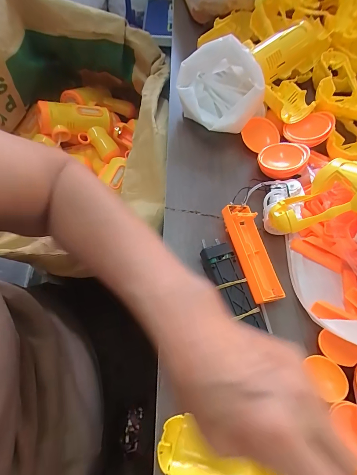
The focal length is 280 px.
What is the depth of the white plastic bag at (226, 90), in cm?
38.6
